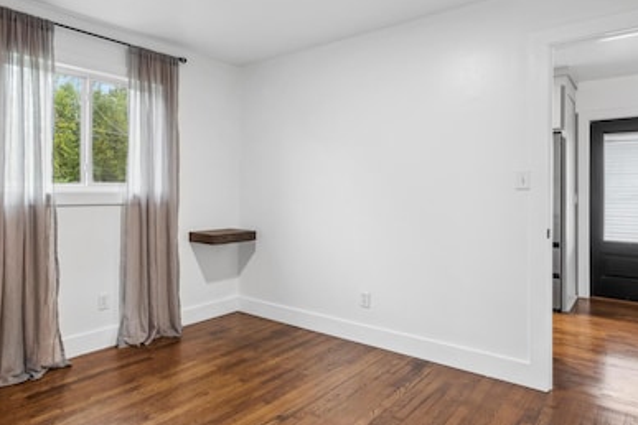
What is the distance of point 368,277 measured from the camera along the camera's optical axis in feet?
13.1

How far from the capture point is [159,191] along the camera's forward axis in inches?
152

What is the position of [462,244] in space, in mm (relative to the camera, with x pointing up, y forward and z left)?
(-214, 3514, -992)

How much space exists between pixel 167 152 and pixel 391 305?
7.37 feet

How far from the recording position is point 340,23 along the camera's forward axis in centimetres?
365

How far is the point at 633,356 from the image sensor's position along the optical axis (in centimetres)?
398

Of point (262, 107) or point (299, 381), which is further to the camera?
point (262, 107)

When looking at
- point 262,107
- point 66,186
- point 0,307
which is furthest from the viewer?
point 262,107

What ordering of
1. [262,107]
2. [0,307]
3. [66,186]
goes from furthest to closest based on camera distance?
[262,107] → [66,186] → [0,307]

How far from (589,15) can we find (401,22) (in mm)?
1229

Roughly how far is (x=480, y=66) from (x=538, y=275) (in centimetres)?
144

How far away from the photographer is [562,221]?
536 centimetres

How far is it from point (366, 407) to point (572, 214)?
4.00 metres

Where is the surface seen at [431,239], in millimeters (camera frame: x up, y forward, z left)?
(-189, 3657, -810)

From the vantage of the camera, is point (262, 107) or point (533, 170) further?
point (262, 107)

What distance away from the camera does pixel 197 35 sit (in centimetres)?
378

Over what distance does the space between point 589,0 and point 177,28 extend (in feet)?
9.29

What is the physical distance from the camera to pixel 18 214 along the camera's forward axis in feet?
9.51

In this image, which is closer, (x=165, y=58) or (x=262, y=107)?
(x=165, y=58)

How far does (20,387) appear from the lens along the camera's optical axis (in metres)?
2.84

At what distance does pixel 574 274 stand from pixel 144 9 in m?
5.38

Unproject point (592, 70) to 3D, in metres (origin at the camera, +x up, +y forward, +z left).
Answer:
(1.55, 5.33, -2.88)

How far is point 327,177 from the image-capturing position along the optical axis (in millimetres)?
4195
